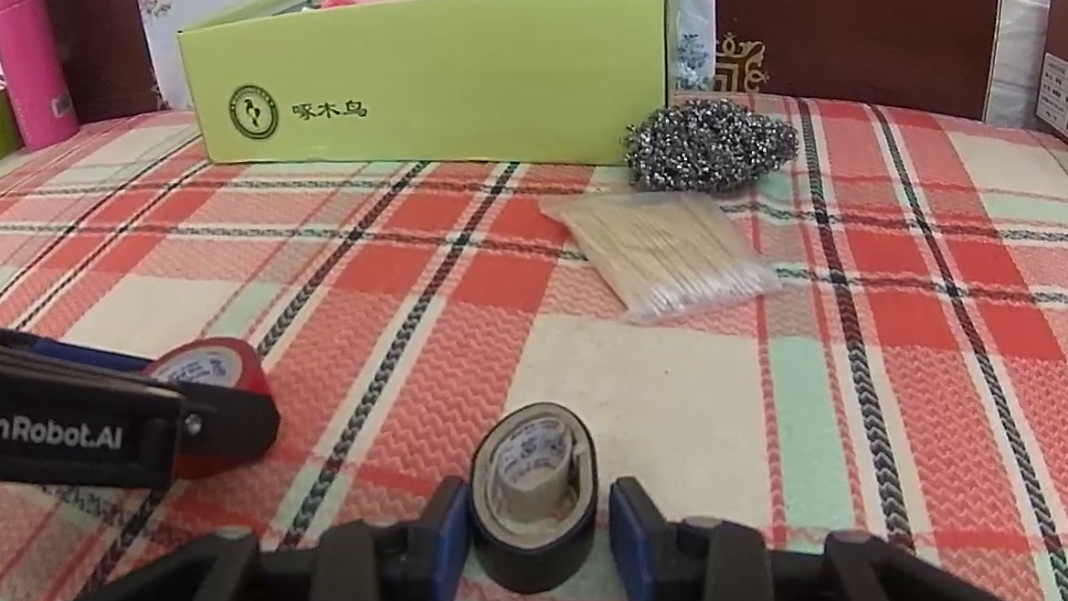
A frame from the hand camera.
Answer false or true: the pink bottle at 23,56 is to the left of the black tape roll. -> true
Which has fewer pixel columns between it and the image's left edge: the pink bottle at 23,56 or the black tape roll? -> the pink bottle
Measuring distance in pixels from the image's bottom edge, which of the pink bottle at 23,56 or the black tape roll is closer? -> the black tape roll
